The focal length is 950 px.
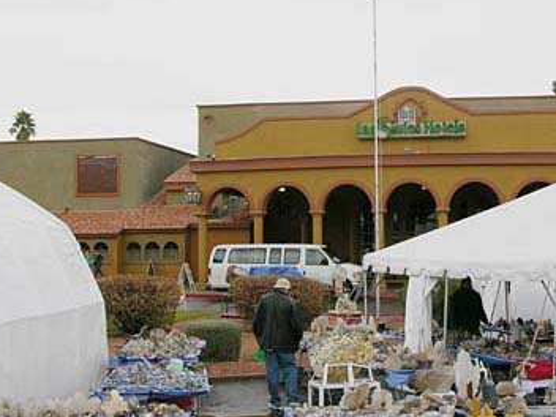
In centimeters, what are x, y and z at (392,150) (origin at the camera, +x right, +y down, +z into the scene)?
(455, -229, 3780)

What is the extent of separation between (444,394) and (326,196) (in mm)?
27491

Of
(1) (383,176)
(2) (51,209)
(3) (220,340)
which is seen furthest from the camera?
(2) (51,209)

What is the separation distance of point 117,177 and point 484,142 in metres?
18.5

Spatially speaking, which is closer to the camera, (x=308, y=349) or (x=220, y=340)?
(x=308, y=349)

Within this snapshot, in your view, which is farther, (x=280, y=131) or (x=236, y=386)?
(x=280, y=131)

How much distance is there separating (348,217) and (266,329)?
92.6 feet

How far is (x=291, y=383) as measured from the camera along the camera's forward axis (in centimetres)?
1347

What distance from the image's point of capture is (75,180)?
47.3 m

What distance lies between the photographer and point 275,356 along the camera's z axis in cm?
1356

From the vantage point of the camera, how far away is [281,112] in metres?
45.3

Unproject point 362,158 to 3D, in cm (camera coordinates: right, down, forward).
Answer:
(325, -191, 3669)

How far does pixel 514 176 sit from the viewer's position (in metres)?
36.3

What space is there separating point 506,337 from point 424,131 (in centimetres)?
2177

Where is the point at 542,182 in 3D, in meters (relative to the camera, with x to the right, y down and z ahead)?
(10.25, -1.02, 36.59)

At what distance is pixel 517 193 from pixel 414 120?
16.3ft

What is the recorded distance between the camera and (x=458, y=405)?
9383 mm

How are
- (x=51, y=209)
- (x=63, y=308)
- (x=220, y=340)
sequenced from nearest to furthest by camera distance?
(x=63, y=308) → (x=220, y=340) → (x=51, y=209)

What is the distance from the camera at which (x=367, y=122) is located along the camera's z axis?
37981 millimetres

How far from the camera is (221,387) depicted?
16642 millimetres

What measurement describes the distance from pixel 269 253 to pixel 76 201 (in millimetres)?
17257

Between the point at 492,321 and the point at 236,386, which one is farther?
the point at 492,321

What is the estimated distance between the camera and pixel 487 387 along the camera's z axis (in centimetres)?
946
